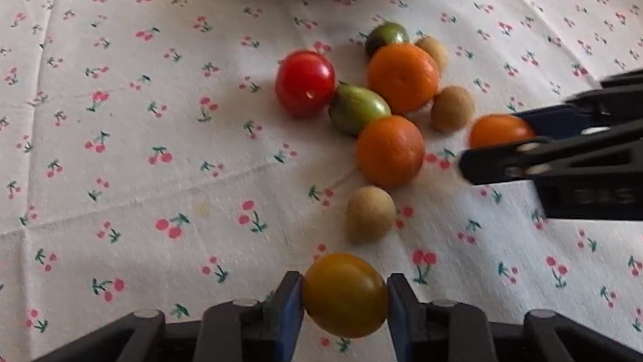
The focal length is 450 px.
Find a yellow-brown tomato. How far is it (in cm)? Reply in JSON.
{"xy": [345, 294], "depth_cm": 14.0}
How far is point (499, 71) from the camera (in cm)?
30.2
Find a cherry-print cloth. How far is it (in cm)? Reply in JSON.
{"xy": [48, 164], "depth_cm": 23.0}
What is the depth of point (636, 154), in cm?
13.2
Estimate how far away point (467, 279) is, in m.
0.217
